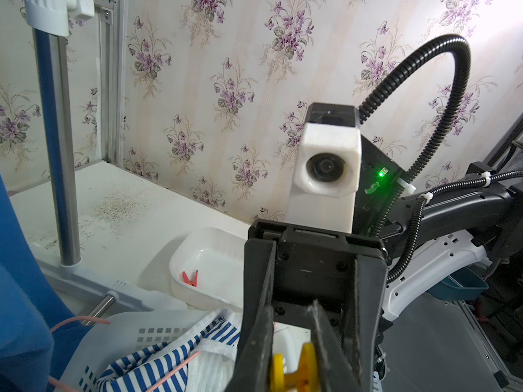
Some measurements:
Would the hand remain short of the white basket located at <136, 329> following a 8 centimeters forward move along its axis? yes
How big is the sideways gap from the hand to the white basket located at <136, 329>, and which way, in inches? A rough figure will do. 8 inches to the left, more or less.
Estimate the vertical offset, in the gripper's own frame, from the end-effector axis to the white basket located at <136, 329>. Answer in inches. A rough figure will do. Shift 7 inches down.
